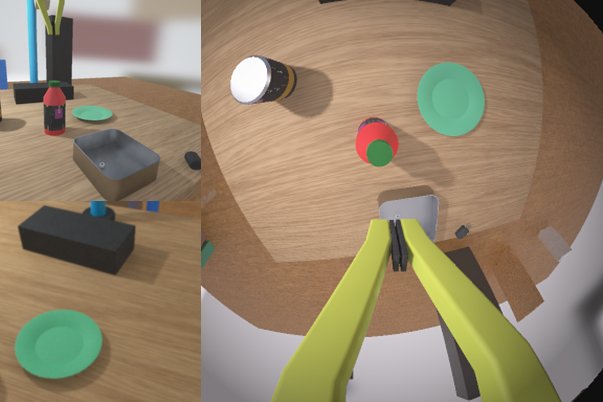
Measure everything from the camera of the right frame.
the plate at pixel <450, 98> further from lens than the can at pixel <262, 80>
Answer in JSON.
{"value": true}

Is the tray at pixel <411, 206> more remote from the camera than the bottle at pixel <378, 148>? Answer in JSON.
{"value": true}

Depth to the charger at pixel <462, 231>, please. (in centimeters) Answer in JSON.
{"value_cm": 47.5}

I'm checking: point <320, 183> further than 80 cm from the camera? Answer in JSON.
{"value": false}

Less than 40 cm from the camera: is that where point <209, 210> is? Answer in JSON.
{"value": false}

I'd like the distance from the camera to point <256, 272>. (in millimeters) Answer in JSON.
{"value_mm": 1504}

